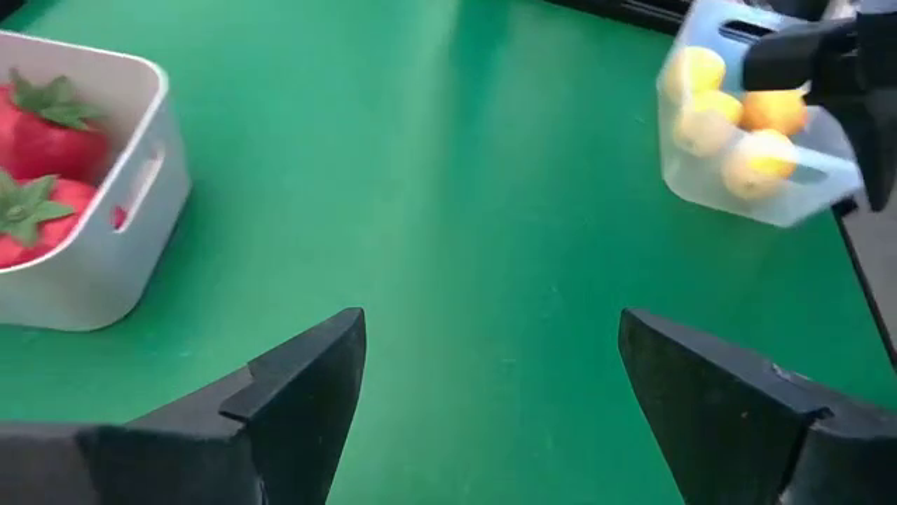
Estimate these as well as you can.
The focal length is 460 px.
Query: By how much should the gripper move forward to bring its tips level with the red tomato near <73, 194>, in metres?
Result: around 0.123 metres
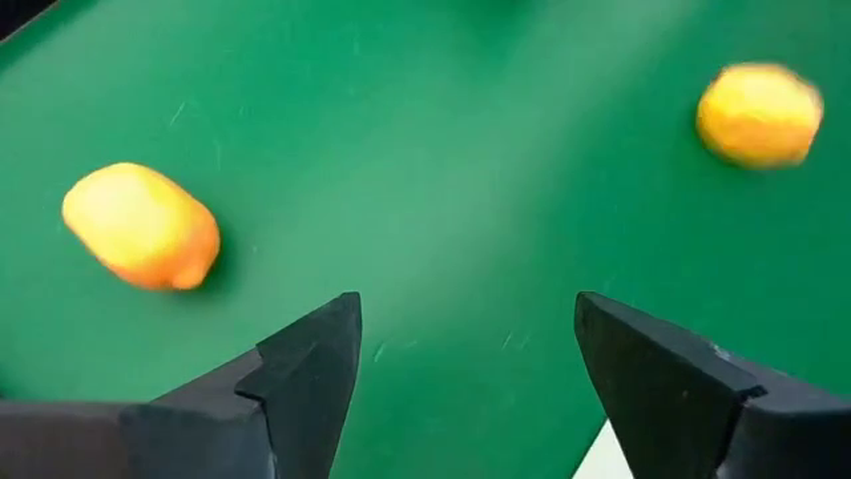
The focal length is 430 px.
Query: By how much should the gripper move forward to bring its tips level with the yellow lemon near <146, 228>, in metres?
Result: around 0.085 metres
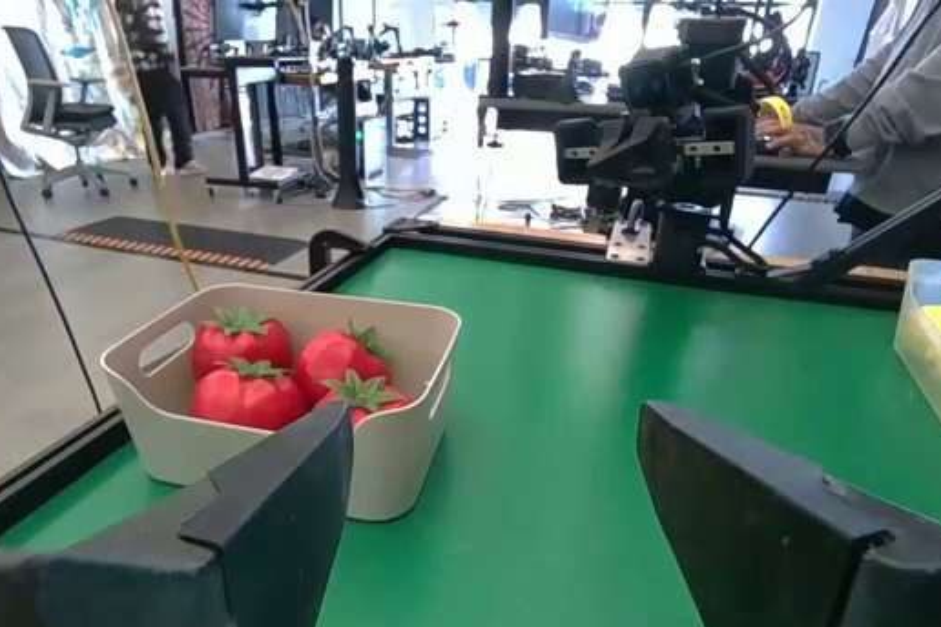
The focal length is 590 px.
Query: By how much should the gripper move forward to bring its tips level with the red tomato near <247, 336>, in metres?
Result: around 0.278 metres
